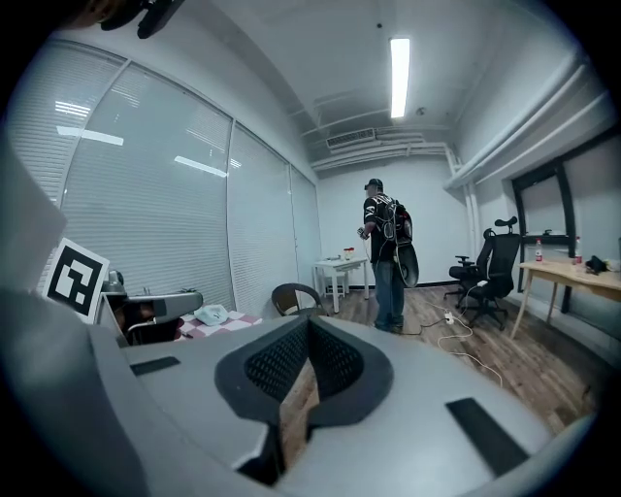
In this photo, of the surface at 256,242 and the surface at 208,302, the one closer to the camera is the surface at 208,302.
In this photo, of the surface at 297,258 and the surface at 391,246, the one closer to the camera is the surface at 391,246.
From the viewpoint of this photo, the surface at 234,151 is 1.12 m away.
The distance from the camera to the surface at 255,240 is 1.34 m.
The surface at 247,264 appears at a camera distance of 1.23 m.
